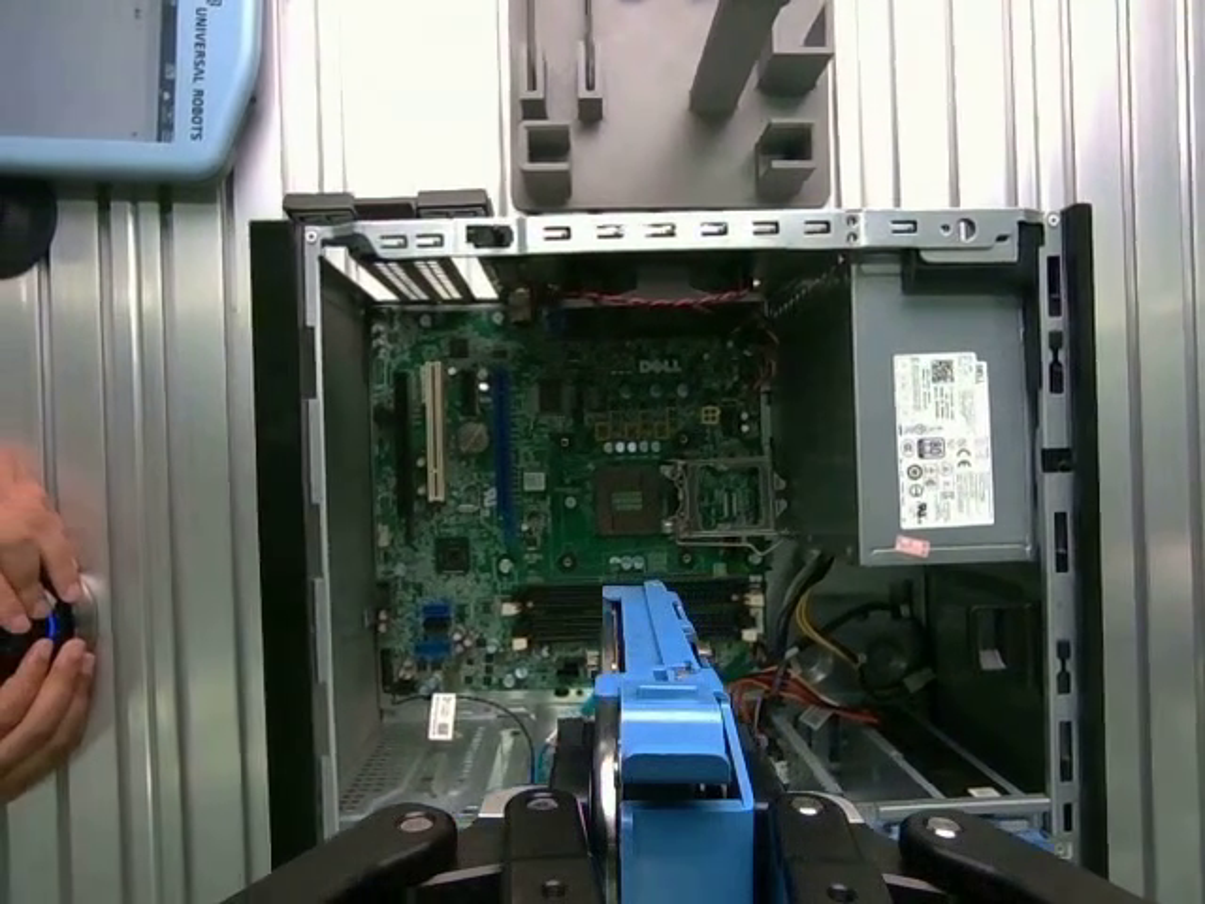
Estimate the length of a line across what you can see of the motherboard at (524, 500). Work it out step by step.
True span ≈ 24.8 cm
Edge pixels: (374, 502), (777, 497)
Span in pixels = √((777 − 374)² + (502 − 497)²) = 403 px
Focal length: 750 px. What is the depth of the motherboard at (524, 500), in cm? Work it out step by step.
Distance = focal length × true span ÷ span in pixels = 750 × 24.8 ÷ 403 = 46.2 cm
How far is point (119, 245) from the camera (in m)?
0.47
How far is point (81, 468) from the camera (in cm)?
47.7
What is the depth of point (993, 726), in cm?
38.1
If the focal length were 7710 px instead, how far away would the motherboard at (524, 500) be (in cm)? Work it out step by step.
Distance = focal length × true span ÷ span in pixels = 7710 × 24.8 ÷ 403 = 474.5 cm
